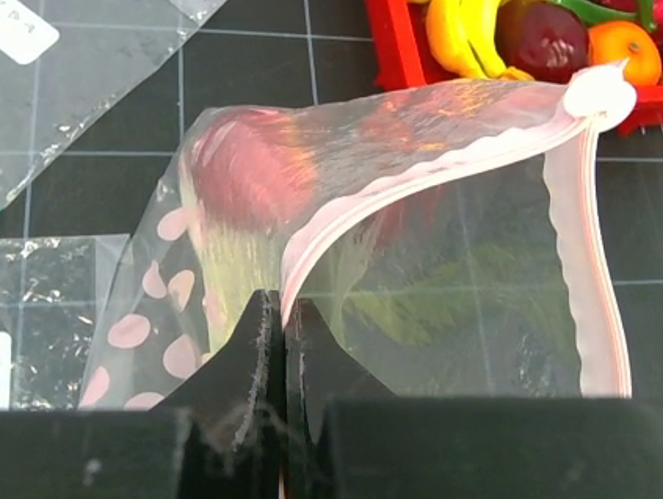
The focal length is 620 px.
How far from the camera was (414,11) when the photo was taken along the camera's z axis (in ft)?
1.65

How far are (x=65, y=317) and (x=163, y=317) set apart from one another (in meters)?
0.06

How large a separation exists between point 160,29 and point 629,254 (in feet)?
1.35

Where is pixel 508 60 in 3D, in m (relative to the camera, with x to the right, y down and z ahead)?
(0.134, -0.143, 0.470)

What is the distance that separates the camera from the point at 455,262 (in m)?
0.21

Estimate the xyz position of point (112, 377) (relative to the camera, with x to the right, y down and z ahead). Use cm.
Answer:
(-13.7, 8.0, 37.8)

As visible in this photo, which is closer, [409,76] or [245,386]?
[245,386]

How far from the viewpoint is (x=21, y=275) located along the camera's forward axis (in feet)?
1.27

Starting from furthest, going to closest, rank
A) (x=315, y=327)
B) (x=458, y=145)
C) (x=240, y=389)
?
1. (x=458, y=145)
2. (x=315, y=327)
3. (x=240, y=389)

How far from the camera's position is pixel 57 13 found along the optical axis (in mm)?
448

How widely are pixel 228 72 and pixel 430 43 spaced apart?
15.9cm

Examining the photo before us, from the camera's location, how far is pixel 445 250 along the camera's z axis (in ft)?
0.69

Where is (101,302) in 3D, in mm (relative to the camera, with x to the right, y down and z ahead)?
(-151, 34, 395)

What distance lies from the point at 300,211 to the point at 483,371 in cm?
10.1

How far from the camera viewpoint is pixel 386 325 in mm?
222

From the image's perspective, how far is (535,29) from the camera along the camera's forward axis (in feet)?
1.52

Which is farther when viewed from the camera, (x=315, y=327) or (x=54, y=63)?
(x=54, y=63)

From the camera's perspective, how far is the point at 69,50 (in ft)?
1.45

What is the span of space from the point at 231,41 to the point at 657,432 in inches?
19.12

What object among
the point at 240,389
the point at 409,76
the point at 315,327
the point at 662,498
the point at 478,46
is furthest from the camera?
the point at 478,46

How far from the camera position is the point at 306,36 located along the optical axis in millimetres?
496

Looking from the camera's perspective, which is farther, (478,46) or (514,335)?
(478,46)

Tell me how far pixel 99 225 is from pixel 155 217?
3.8cm
